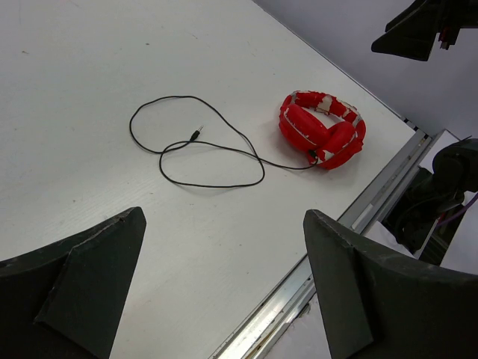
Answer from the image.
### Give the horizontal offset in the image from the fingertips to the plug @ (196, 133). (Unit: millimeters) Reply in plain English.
I need to move sideways to line up with the plug @ (196, 133), and the move is 57 millimeters to the left.

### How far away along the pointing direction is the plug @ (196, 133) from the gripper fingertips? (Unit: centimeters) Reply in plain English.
In the gripper's forward direction, the gap from the tips to the plug @ (196, 133) measures 27.8 centimeters.

